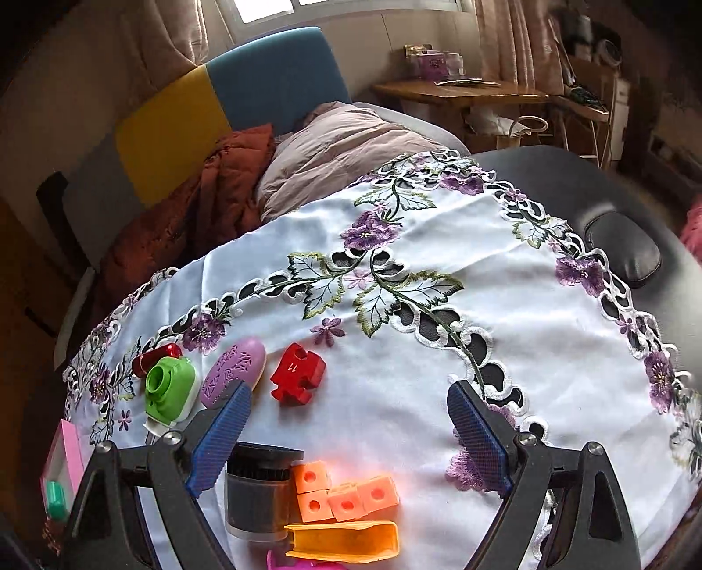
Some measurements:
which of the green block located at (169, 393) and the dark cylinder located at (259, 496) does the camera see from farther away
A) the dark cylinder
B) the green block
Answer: B
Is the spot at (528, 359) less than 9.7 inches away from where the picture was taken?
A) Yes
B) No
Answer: A
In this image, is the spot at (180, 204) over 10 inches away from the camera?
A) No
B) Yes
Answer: B
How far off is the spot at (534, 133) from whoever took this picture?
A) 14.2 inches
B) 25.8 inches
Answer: B
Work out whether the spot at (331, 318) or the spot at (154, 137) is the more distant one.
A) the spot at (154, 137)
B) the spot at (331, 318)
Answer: A
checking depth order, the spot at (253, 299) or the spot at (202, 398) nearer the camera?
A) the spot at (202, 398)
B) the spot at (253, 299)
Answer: A
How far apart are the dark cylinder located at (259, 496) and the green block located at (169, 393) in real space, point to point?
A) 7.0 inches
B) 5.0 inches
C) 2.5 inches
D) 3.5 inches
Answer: B
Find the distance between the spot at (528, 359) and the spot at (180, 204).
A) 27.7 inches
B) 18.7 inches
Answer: A
